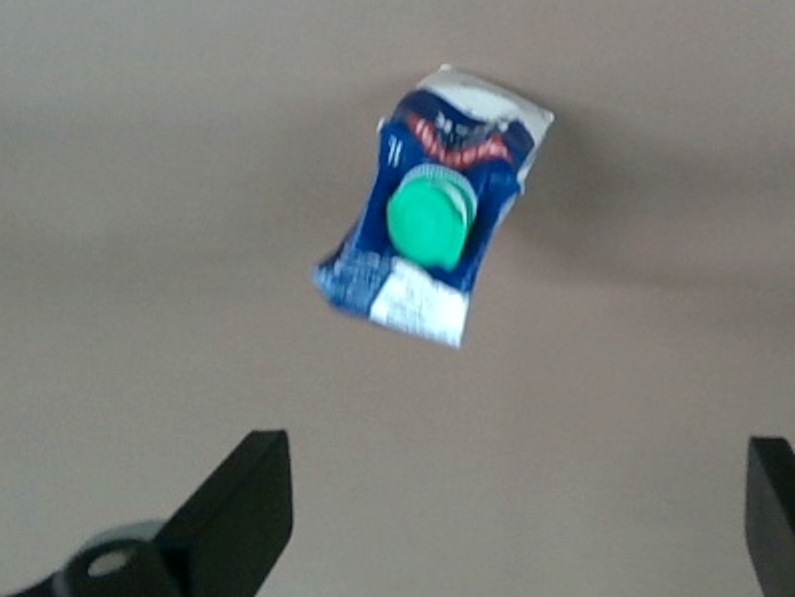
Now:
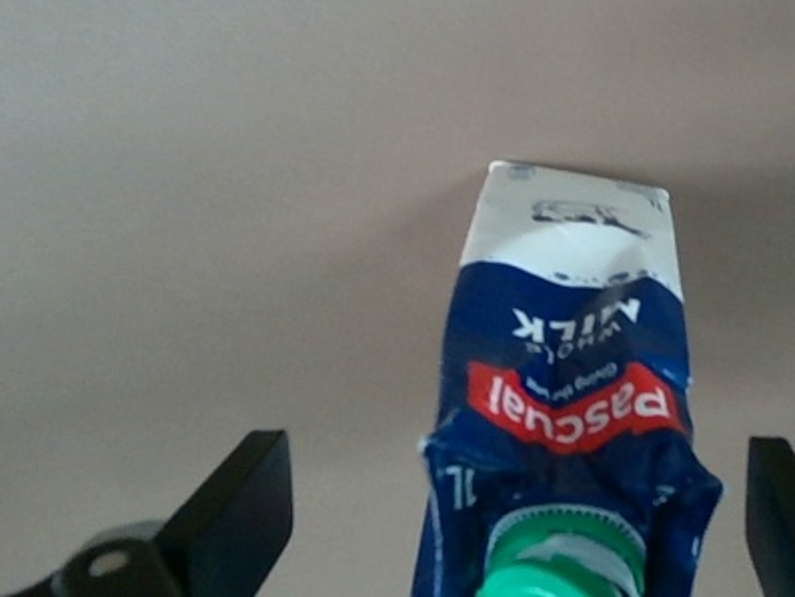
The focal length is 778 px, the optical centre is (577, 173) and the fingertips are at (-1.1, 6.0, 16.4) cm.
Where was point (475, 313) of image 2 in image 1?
[416, 104]
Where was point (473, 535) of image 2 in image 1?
[392, 181]
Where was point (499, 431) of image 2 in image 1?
[417, 140]
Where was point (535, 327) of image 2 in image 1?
[447, 125]
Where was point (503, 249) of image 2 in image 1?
[435, 91]
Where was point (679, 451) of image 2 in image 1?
[505, 171]
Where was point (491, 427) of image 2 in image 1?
[414, 135]
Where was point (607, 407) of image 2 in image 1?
[475, 151]
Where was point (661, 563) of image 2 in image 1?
[482, 217]
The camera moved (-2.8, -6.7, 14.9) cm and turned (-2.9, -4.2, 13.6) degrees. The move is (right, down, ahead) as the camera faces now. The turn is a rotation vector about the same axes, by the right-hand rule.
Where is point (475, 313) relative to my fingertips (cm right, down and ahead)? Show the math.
Same point in image 1: (416, 104)
Lens distortion: small
With the camera's turn undone = (416, 104) rotated by (2.9, 4.2, -13.6) degrees = (457, 98)
Parallax in y = 98 - 313 = -215 px
Pixels from centre = 98 - 173 = -75 px
Depth = (focal length * move down - pixels from centre * move ahead) / parallax = (778 * (-6.7) - (-75) * 14.9) / (-215) = (-5212.6 - (-1117.5)) / (-215) = -4095.1 / (-215) = 19.0 cm
Right of the camera = (x - centre x) * depth / focal length = (475 - 577) * 19.0 / 778 = -2.5 cm
Down from the camera = (y - centre y) * depth / focal length = (313 - 173) * 19.0 / 778 = 3.4 cm
Offset = (right, down, depth) - fingertips = (-2.5, 3.4, 19.0) - (-1.1, 6.0, 16.4) = (-1.4, -2.6, 2.6) cm
Between the fingers? no
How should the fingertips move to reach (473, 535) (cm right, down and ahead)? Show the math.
Same point in image 1: (392, 181)
Lens distortion: small
With the camera's turn undone = (392, 181) rotated by (2.9, 4.2, -13.6) degrees = (453, 178)
Parallax in y = 178 - 535 = -357 px
Pixels from centre = 178 - 173 = 5 px
Depth = (focal length * move down - pixels from centre * move ahead) / parallax = (778 * (-6.7) - 5 * 14.9) / (-357) = (-5212.6 - 74.5) / (-357) = -5287.1 / (-357) = 14.8 cm
Right of the camera = (x - centre x) * depth / focal length = (473 - 577) * 14.8 / 778 = -2.0 cm
Down from the camera = (y - centre y) * depth / focal length = (535 - 173) * 14.8 / 778 = 6.9 cm
Offset = (right, down, depth) - fingertips = (-2.0, 6.9, 14.8) - (-1.1, 6.0, 16.4) = (-0.9, 0.9, -1.6) cm
Between the fingers? yes
